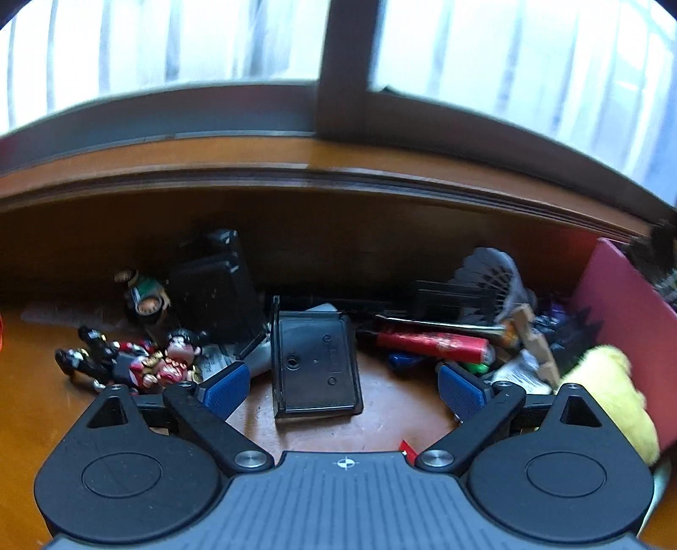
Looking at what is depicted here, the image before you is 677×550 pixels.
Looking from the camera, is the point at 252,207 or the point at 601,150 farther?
the point at 601,150

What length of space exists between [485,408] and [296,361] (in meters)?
0.11

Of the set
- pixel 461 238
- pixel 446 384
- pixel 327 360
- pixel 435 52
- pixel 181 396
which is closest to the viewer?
pixel 181 396

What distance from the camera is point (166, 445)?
5.9cm

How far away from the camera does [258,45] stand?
0.984 feet

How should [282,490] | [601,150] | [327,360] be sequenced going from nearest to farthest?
[282,490], [327,360], [601,150]

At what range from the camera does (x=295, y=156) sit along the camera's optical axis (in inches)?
8.11

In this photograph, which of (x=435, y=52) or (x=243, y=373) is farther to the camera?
(x=435, y=52)

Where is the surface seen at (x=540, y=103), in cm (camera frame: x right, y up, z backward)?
(32.1, 31.1, -38.7)

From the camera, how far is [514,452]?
55 millimetres

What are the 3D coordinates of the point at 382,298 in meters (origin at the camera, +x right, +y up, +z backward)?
(0.024, -0.006, -0.219)

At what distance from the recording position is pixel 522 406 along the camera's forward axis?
81 mm

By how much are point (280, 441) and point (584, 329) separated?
23.1 cm

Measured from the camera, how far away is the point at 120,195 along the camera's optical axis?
16.1 centimetres

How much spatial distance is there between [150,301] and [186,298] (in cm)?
2.4

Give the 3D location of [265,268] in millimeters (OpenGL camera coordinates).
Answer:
(-56, 15, -213)

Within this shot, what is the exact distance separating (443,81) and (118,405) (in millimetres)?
484

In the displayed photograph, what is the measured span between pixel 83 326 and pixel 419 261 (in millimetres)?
249

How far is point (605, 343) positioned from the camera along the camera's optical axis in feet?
0.63

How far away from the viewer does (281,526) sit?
39 millimetres

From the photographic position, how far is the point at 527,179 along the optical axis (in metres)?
0.28

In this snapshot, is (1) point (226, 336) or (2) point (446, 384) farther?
(1) point (226, 336)

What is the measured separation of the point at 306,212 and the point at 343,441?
0.14 metres
